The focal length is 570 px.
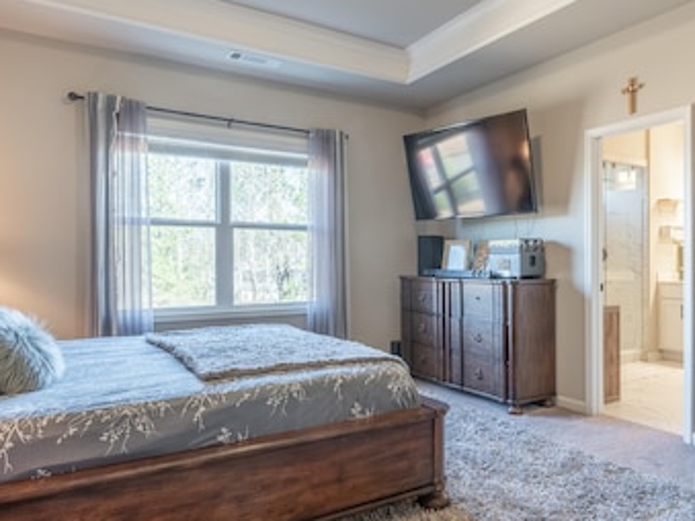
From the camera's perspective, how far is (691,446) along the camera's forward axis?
302cm

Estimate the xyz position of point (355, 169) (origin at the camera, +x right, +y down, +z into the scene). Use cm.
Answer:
(12, -81, 533)

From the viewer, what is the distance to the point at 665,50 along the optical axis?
3297 millimetres

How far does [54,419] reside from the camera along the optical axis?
1.88m

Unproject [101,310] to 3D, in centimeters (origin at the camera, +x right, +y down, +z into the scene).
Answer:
(-161, 36, 424)

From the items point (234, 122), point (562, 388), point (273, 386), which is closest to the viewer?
point (273, 386)

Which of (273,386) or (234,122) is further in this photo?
(234,122)

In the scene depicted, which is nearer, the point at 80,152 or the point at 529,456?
the point at 529,456

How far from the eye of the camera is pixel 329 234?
16.3 ft

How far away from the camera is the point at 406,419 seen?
2350mm

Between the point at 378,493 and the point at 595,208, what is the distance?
2.64 metres

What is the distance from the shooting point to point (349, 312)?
5.14 m

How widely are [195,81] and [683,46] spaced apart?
11.3 feet

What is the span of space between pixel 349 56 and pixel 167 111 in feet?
4.60

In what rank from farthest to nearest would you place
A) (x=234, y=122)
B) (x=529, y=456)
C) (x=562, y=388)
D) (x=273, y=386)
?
(x=234, y=122) > (x=562, y=388) > (x=529, y=456) > (x=273, y=386)

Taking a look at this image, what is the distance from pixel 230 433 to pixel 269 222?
122 inches

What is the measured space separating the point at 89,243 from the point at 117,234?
0.64 feet

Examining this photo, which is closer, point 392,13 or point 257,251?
point 392,13

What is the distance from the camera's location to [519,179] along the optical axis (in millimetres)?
4111

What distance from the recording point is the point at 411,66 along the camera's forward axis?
479 cm

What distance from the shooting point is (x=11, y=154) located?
4.25 meters

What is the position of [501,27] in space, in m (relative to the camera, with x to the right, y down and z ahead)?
(1.04, -1.53, 3.79)

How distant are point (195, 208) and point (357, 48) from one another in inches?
69.8
